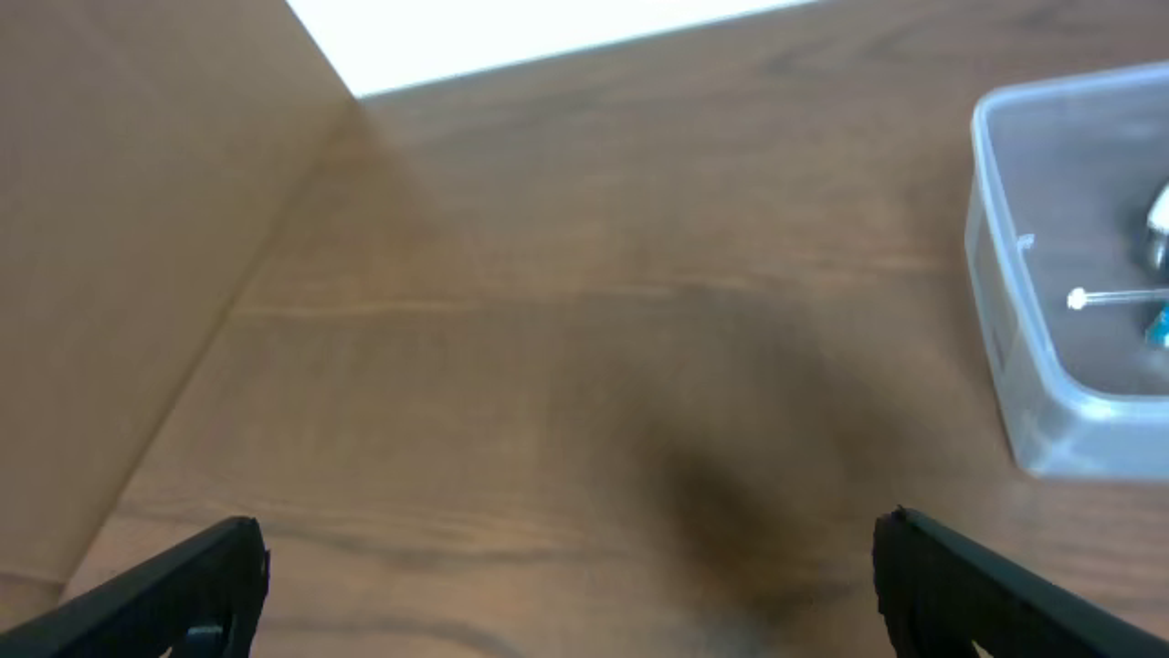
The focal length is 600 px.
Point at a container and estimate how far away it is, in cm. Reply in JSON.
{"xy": [1069, 130], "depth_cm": 31.7}
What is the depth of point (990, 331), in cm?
31.5
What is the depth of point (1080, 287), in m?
0.337
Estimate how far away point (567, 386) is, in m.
0.409
